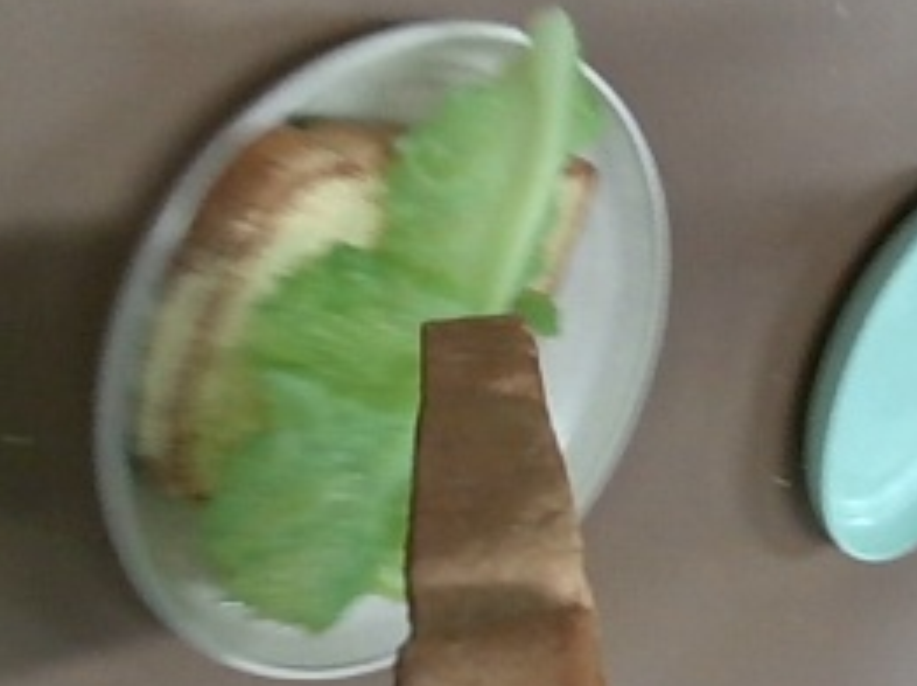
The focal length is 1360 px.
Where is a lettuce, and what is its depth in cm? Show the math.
Pixel: (306, 526)
Opposite edges: (238, 600), (572, 37)
Span in the image = sqrt((572 - 238)**2 + (600 - 37)**2) = 655 px
Real span ~ 16.3 cm
Distance = focal length * real span / span in the image = 1360 * 16.3 / 655 = 33.8 cm
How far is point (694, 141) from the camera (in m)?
0.488
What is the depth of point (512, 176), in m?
0.336
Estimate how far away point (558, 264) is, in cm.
41.6
